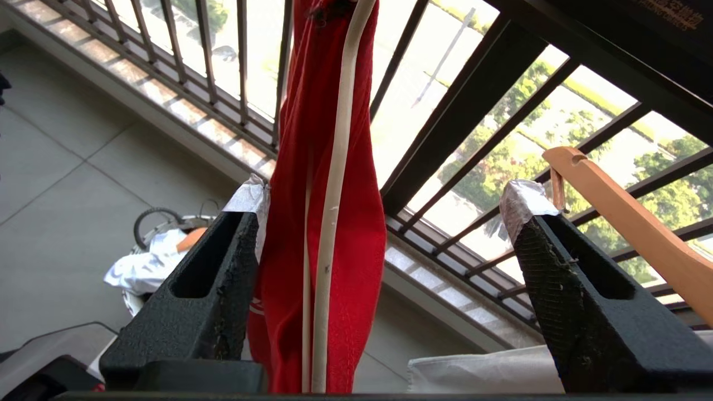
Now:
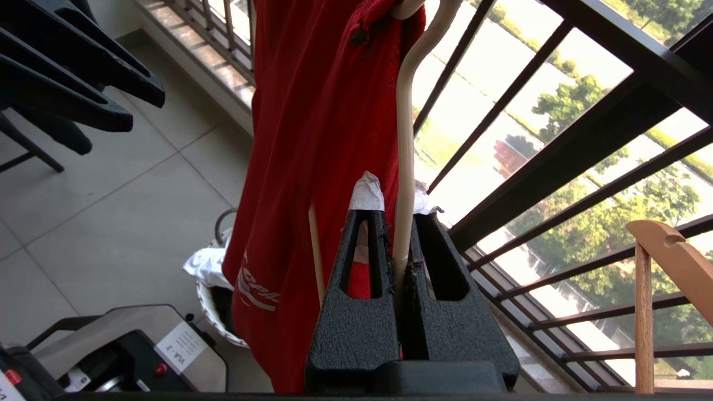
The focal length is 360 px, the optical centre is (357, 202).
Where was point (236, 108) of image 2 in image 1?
[141, 105]
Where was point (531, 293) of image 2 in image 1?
[461, 241]
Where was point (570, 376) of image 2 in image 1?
[507, 312]
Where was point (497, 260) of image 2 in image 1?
[425, 216]
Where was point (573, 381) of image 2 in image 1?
[510, 316]
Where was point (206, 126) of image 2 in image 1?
[113, 129]
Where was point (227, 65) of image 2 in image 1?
[122, 59]
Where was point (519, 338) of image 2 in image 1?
[459, 287]
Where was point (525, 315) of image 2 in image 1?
[460, 264]
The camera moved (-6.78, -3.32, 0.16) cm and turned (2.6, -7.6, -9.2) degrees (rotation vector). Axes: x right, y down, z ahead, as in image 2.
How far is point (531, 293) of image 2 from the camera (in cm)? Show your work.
Match in image 1: (461, 241)
Lens distortion: small
Without the rotation = (461, 241) rotated by (-2.6, 7.6, 9.2) degrees = (506, 281)
Parallax in x = 506 − 531 = -25 px
Pixels from centre = 506 − 357 = 149 px
Depth = (focal length × move right − pixels from centre × move ahead) / parallax = (360 × (-6.78) − 149 × 0.16) / (-25) = (-2440.8 − 23.84) / (-25) = -2464.64 / (-25) = 98.6 cm
